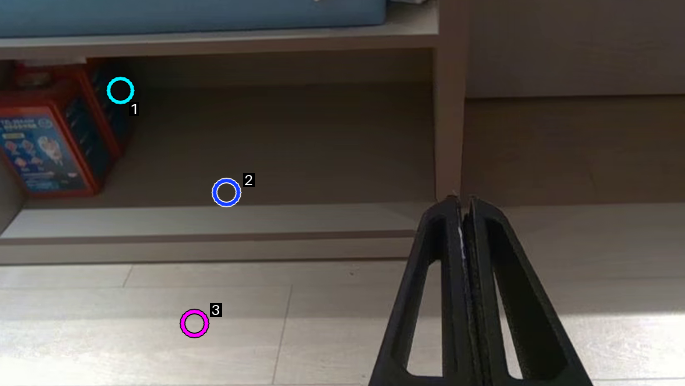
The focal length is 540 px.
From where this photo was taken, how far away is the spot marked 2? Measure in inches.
41.8 inches
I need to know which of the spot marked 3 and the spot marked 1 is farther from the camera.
the spot marked 1
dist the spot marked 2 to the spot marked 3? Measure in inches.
10.1 inches
